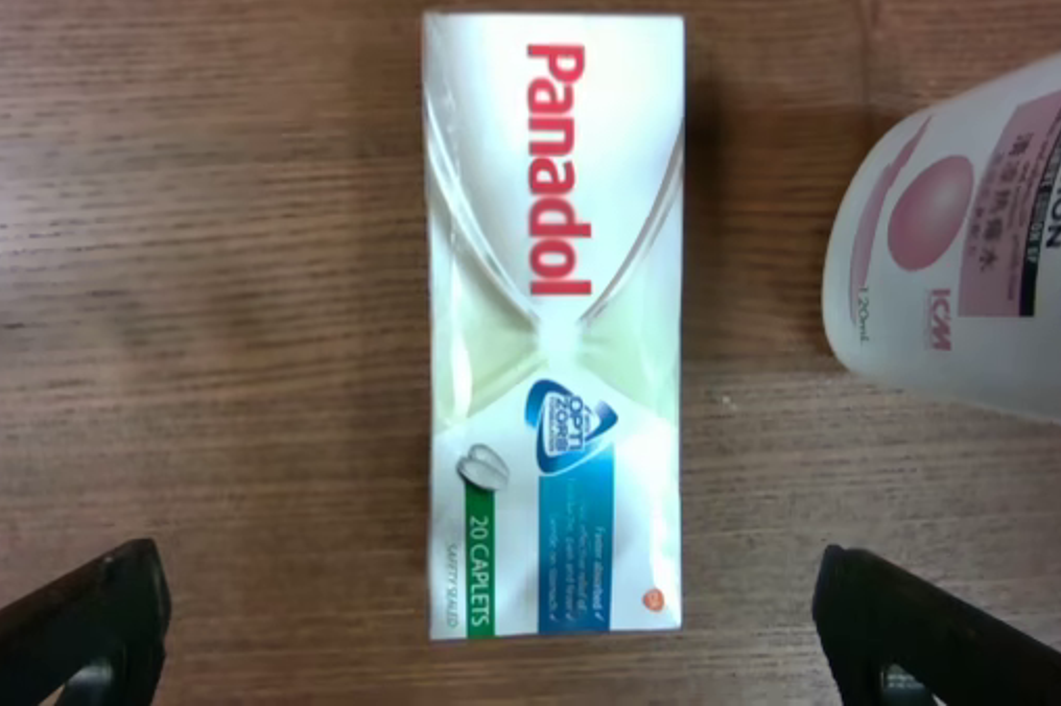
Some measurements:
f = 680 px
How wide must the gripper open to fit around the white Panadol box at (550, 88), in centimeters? about 4.7 cm
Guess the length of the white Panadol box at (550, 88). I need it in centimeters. about 12.0 cm
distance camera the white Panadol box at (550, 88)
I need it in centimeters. about 13.0 cm
